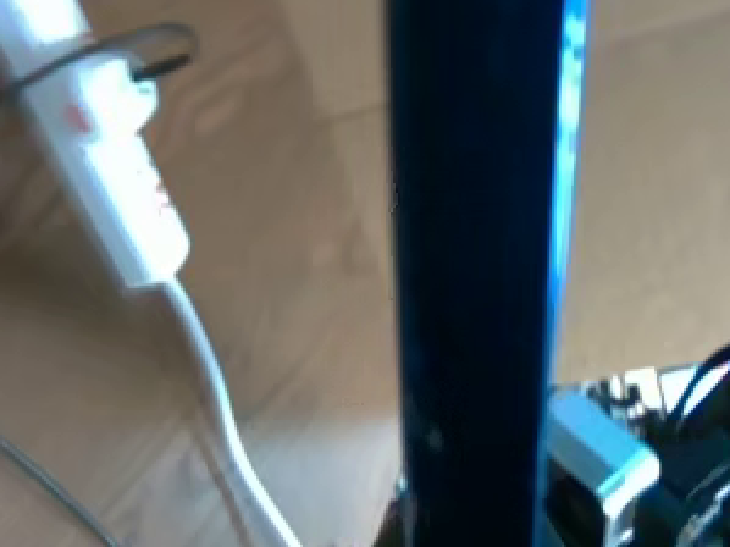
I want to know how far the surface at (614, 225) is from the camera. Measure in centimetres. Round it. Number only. 90
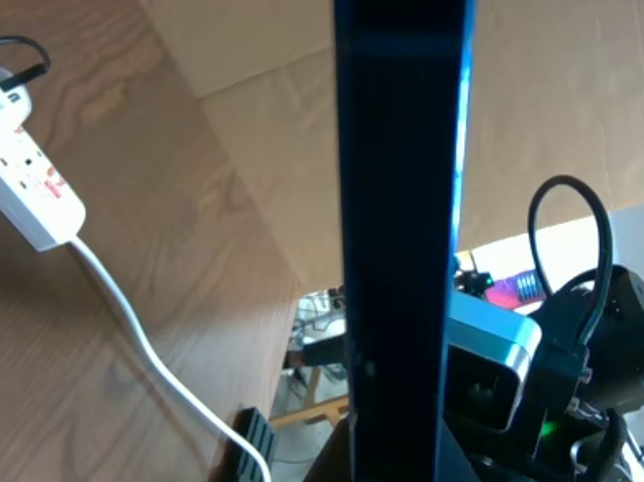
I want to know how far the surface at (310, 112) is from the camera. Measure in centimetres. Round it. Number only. 87
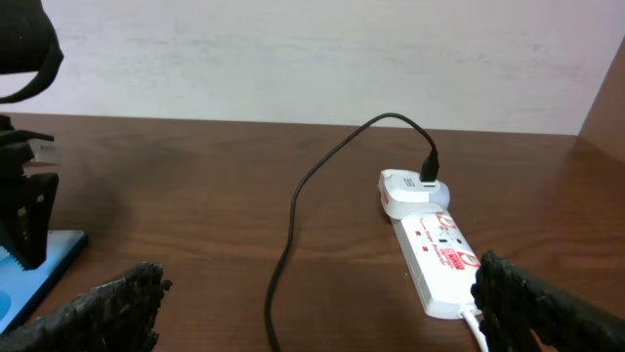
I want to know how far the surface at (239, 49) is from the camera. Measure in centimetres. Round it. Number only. 55
